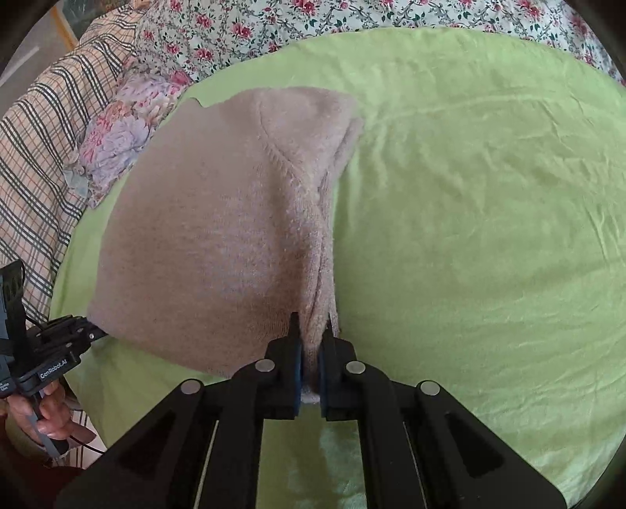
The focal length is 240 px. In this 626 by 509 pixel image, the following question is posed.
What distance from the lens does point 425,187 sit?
14.1 centimetres

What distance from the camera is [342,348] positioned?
0.090 m

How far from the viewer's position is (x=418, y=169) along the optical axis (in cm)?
15.3

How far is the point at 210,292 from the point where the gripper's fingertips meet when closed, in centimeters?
6.2

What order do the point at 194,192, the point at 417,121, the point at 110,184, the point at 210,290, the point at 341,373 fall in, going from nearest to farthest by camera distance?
the point at 341,373 → the point at 210,290 → the point at 194,192 → the point at 417,121 → the point at 110,184

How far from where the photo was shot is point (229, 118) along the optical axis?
18.5cm

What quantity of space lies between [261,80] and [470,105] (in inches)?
12.98

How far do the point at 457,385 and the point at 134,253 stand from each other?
214 millimetres

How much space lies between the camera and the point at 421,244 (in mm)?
120

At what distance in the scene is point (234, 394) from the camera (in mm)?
63

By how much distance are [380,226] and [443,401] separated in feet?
0.343

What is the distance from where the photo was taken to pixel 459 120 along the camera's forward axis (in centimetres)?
16.3

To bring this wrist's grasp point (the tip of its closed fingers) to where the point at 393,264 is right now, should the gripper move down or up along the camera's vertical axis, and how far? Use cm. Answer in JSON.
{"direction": "up", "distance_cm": 3.3}

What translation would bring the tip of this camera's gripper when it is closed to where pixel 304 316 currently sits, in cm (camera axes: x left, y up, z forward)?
(0.4, 1.0, -2.5)

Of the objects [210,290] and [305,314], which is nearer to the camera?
[305,314]

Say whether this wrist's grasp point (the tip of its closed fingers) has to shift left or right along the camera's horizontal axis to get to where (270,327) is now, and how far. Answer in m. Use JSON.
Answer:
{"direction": "left", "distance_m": 0.022}

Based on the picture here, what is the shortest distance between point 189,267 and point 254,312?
0.176 feet

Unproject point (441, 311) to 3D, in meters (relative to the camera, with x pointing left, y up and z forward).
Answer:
(-0.059, -0.024, 0.095)

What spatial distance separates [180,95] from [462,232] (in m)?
0.691

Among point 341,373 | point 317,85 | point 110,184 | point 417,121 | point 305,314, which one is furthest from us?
point 110,184

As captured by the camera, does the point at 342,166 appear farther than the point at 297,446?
Yes

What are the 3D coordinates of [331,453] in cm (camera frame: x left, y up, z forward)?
(-0.9, -8.6, 7.9)

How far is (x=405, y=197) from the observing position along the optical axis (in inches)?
5.66

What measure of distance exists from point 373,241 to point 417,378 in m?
0.080

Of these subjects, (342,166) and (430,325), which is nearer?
(430,325)

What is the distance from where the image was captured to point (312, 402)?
96mm

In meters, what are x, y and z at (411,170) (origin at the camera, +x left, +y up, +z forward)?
(-0.073, 0.063, 0.156)
